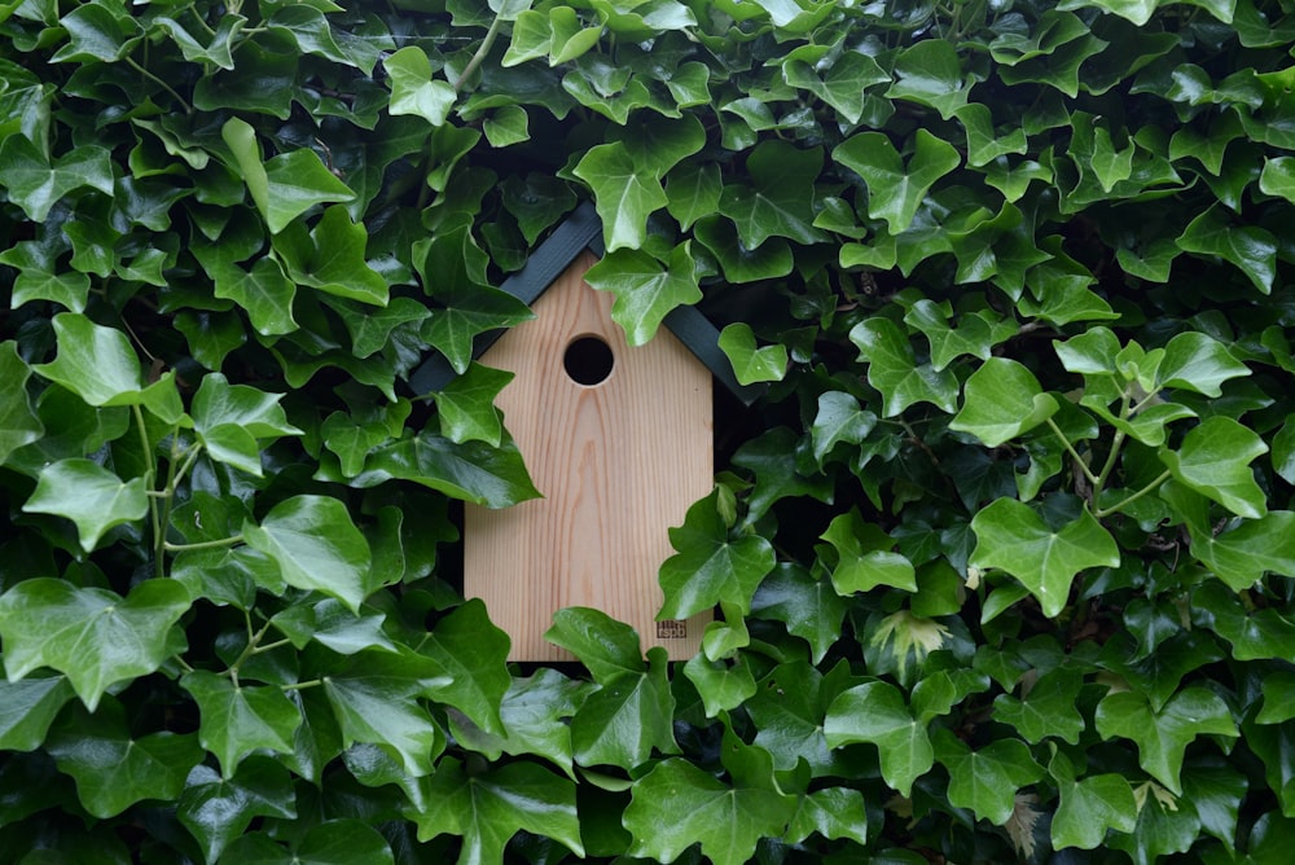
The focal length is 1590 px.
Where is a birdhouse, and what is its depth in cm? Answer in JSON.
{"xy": [592, 453], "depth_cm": 97.8}
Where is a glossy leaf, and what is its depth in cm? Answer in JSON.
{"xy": [1040, 549], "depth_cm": 90.3}
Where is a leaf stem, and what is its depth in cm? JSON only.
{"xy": [1133, 496], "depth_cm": 91.6}
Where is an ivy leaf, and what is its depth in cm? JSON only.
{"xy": [453, 469], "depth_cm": 95.5}
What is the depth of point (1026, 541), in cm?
90.6
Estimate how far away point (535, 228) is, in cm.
100.1
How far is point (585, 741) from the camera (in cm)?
94.1
